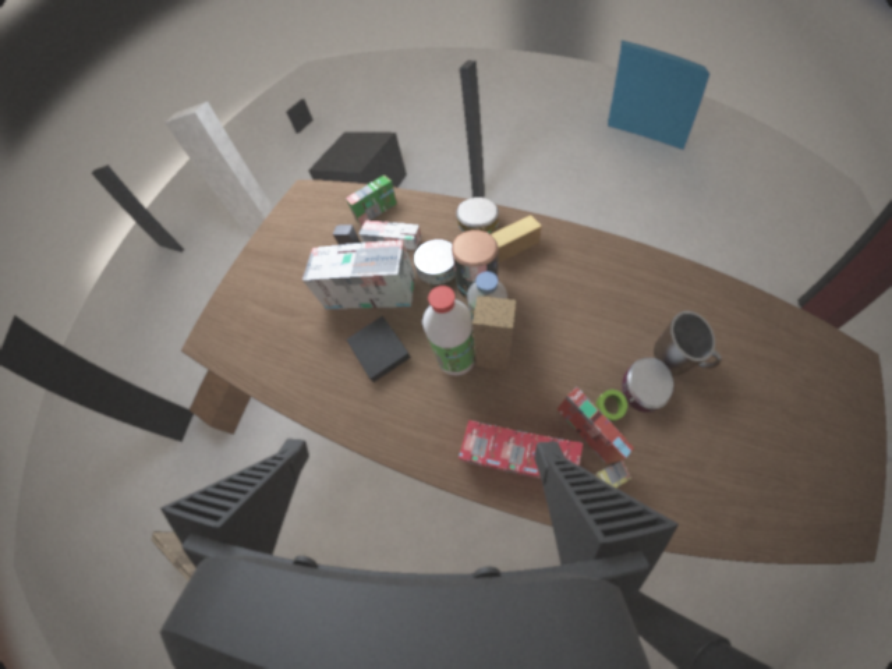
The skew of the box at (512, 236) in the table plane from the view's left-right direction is 30°.
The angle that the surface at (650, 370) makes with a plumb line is 90°.
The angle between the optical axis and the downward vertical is 27°.
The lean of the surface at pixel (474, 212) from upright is 90°.
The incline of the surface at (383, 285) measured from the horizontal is 90°.
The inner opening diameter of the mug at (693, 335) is 0.078 m.
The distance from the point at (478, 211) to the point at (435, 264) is 0.154 m.
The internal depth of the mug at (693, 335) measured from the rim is 0.077 m.
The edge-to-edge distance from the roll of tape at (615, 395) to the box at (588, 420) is 0.024 m.
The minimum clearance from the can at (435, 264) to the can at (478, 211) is 0.054 m.
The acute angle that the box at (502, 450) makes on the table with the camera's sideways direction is 15°.
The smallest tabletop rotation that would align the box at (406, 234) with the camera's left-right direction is 15°.
